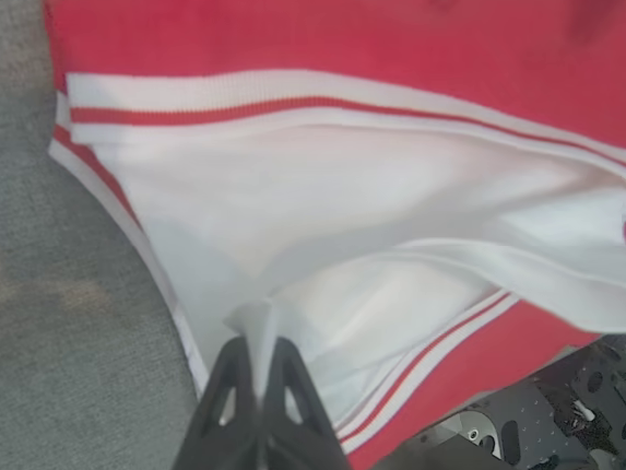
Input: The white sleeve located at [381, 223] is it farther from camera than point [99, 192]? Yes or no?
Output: yes
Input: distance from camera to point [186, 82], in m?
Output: 0.138 m
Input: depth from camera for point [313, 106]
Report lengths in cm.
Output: 15.0 cm
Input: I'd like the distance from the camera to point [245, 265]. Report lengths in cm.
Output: 15.5 cm
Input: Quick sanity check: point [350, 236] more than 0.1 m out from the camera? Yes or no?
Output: yes
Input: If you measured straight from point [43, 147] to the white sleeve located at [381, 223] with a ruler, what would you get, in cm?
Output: 10.0 cm
